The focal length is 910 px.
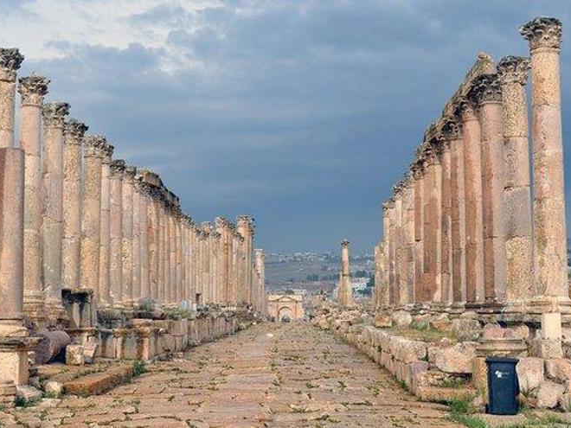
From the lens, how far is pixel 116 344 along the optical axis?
883 inches

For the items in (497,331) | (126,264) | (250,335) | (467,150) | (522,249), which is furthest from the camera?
(250,335)

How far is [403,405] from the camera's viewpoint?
46.6 feet

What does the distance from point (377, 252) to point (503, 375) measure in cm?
5762

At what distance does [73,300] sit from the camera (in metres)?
24.5

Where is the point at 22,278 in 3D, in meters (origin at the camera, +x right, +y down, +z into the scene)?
(-4.55, 1.12, 15.67)

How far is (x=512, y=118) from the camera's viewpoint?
72.4 feet

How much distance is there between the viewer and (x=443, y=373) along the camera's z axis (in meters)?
14.9

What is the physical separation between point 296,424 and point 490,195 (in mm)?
14773

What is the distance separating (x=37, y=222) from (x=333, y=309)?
54.7 metres

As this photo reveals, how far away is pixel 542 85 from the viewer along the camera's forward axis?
19281mm

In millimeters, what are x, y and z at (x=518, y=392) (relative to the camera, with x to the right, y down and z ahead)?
(3409, 2620, 13492)

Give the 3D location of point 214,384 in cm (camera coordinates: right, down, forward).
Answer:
(-140, 334, 1792)

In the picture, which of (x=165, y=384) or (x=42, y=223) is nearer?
(x=165, y=384)

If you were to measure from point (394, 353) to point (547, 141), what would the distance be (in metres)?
5.45

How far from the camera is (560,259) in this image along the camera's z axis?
18803 millimetres

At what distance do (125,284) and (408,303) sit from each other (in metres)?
13.1

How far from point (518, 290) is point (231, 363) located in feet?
25.1

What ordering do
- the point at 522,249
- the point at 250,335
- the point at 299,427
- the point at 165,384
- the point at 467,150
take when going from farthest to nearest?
the point at 250,335 → the point at 467,150 → the point at 522,249 → the point at 165,384 → the point at 299,427

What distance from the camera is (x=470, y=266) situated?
89.7 feet

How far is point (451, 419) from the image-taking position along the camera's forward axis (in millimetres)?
12488

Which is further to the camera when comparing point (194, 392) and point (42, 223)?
point (42, 223)

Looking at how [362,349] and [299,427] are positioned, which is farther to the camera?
[362,349]
